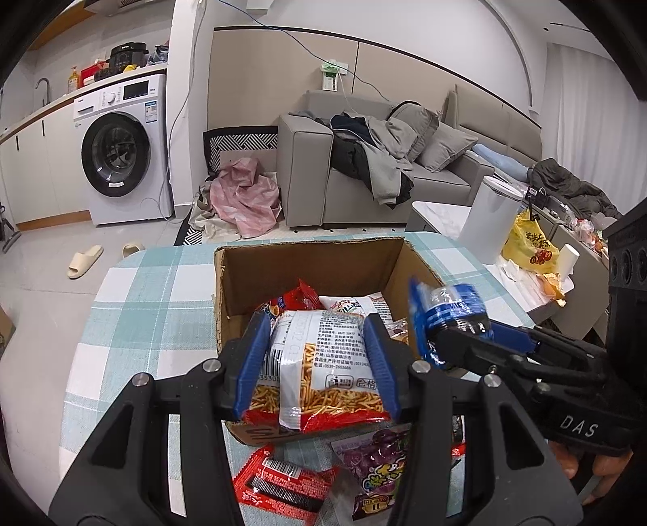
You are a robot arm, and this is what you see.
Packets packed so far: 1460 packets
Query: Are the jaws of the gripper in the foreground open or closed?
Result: Open, on either side of a packet
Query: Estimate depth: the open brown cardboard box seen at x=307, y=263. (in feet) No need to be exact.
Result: 1 foot
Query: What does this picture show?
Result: A black gripper with blue-tipped fingers reaches towards snack packets in and around a cardboard box on a checked tablecloth, with a sofa and a washing machine in the room behind.
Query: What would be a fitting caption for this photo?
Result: A gripper handles snack packets at a cardboard box in a lived-in room.
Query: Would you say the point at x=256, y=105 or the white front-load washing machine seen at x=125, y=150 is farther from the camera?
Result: The point at x=256, y=105
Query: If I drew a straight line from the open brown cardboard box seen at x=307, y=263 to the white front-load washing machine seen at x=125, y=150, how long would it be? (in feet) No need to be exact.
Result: 6 feet
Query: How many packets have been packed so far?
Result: So far, 1460 packets have been packed.
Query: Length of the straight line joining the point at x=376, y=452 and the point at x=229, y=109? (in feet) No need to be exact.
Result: 8 feet
